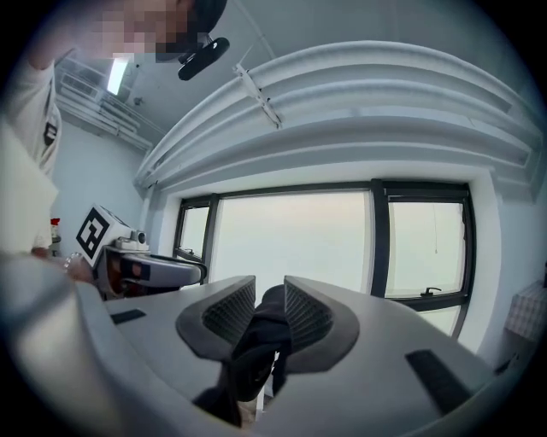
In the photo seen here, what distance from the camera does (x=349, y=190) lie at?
35.88 inches

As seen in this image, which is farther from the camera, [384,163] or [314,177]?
[314,177]

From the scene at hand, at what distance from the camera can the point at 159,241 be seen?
156.2cm

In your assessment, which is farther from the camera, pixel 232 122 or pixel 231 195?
pixel 231 195

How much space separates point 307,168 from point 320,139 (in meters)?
0.237

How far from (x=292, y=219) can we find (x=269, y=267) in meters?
0.475

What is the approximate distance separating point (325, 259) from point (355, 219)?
15.12 inches

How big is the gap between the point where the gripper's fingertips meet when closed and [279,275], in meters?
1.051

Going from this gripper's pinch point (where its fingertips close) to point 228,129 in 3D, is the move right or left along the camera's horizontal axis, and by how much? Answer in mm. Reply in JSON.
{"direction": "left", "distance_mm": 296}

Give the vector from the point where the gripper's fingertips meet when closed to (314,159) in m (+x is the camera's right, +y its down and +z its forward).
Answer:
(0.256, -0.413, 0.650)

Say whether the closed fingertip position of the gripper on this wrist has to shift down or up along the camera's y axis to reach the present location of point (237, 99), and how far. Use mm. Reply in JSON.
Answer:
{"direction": "up", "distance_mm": 659}

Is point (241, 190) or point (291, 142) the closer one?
point (291, 142)

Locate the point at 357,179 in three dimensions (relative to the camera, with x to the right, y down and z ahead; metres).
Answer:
(0.610, -0.268, 0.834)

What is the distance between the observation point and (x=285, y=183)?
3.467 ft

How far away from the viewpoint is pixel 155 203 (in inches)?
78.19

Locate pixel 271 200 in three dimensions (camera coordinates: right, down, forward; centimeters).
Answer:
(-3.0, -15.5, 123.5)

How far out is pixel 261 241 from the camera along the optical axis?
119.4cm

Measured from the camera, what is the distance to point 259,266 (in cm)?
115.3

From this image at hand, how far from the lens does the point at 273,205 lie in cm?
121.3

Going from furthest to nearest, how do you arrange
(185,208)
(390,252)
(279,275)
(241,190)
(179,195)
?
(185,208), (179,195), (241,190), (279,275), (390,252)

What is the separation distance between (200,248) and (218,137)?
4.549 feet

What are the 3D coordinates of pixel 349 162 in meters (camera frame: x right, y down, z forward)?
(0.428, -0.308, 0.651)

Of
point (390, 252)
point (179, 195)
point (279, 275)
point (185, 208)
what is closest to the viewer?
point (390, 252)

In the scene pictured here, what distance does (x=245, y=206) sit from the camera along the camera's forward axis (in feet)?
4.480

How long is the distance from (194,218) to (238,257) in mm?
1030

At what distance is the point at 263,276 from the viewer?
3.662ft

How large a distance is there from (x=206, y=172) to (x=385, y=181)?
163.6 cm
